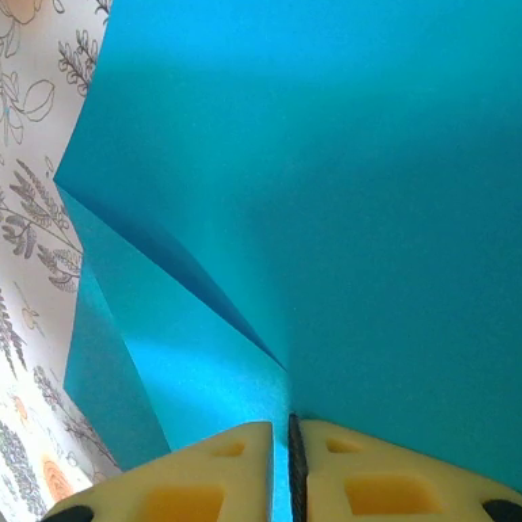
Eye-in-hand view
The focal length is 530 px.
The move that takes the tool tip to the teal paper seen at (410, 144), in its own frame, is 0.6 in to the right, 2.2 in up and 0.3 in back.
